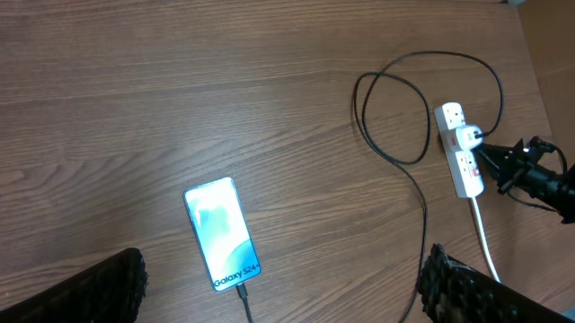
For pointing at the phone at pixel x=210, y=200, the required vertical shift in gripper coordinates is down.
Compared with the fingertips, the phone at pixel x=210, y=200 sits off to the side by 11.7 centimetres left.
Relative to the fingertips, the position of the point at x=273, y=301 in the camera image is lower.
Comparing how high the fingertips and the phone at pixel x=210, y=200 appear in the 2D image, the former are lower.
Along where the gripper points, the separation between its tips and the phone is 29.9 centimetres.
